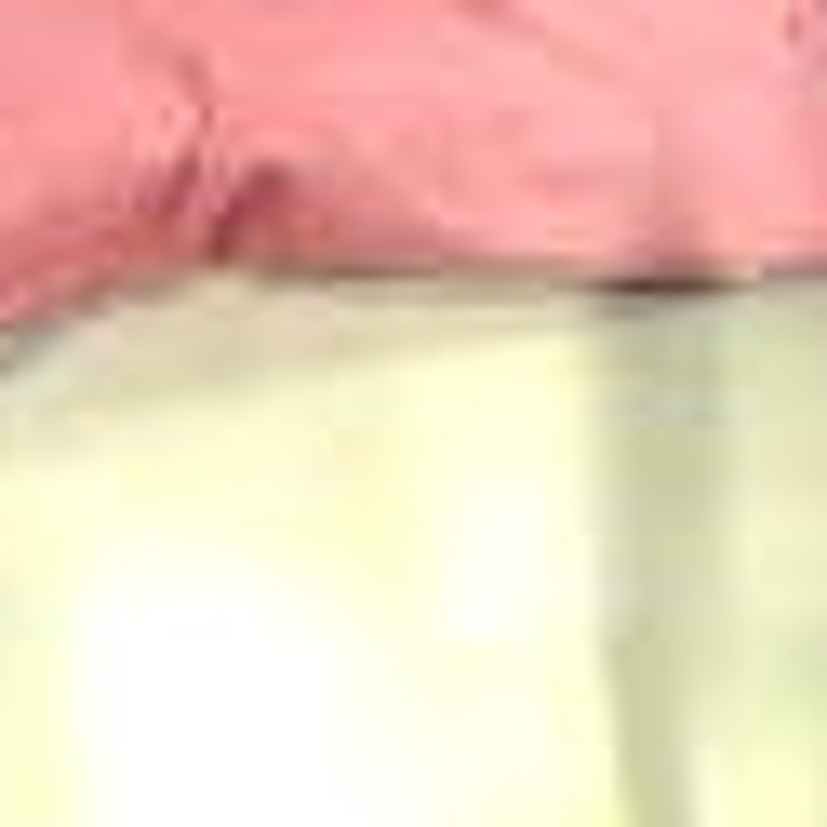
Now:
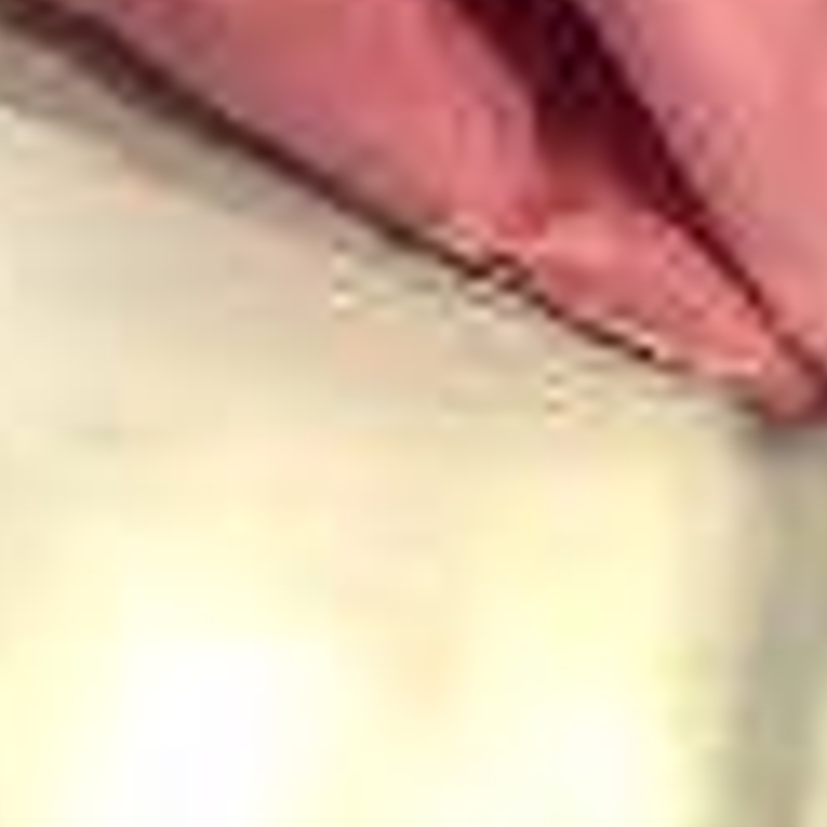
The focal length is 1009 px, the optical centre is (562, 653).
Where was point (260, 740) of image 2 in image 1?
out of view
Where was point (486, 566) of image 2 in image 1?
out of view
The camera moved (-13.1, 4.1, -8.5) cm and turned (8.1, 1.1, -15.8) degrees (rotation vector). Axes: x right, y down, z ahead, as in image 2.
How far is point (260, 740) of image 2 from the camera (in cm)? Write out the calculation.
Match in image 1: out of view, so can't triangulate
Estimated depth ≈ 25.0 cm
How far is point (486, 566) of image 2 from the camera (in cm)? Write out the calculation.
Match in image 1: out of view, so can't triangulate
Estimated depth ≈ 28.2 cm
